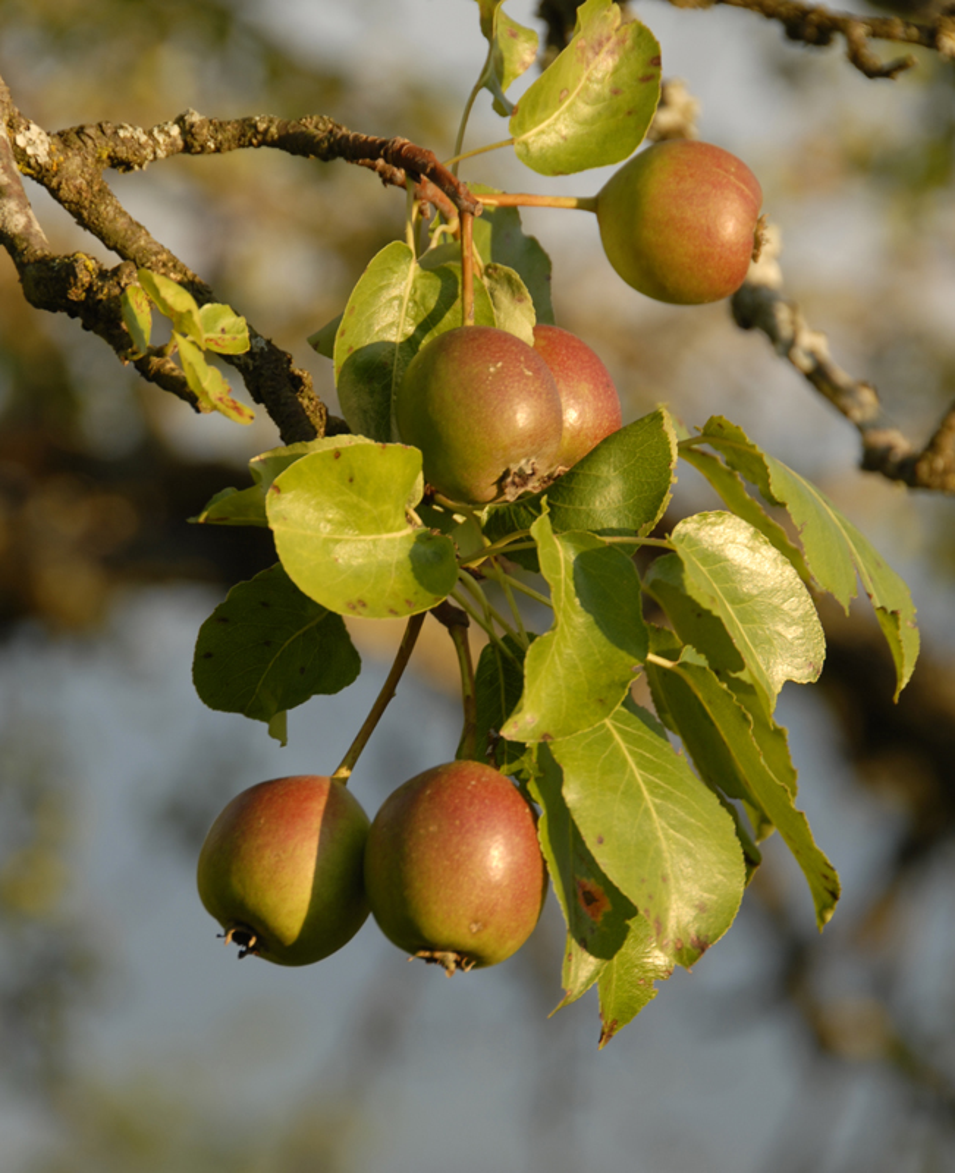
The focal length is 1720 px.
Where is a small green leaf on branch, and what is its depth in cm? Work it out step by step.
Location: (360, 531)
Opposite edges: (294, 464), (433, 606)
Size in the image = √((433 − 294)² + (606 − 464)²) = 199 px
Physical size ≈ 4.3 cm
Depth = focal length × physical size / size in the image = 1720 × 4.3 / 199 = 37.2 cm
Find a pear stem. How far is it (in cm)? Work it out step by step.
Location: (382, 698)
Opposite edges: (341, 782), (424, 612)
Size in the image = √((424 − 341)² + (782 − 612)²) = 189 px
Physical size ≈ 4.6 cm
Depth = focal length × physical size / size in the image = 1720 × 4.6 / 189 = 41.9 cm
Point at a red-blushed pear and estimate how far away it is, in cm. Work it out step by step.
Location: (456, 867)
Opposite edges: (451, 763), (461, 968)
Size in the image = √((461 − 451)² + (968 − 763)²) = 205 px
Physical size ≈ 4.5 cm
Depth = focal length × physical size / size in the image = 1720 × 4.5 / 205 = 37.8 cm
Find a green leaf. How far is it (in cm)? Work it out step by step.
Location: (828, 543)
Opposite edges: (719, 417), (916, 657)
Size in the image = √((916 − 719)² + (657 − 417)²) = 310 px
Physical size ≈ 7.6 cm
Depth = focal length × physical size / size in the image = 1720 × 7.6 / 310 = 42.2 cm
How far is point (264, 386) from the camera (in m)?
0.433
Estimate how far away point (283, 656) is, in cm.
43.4
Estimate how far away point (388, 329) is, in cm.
42.6
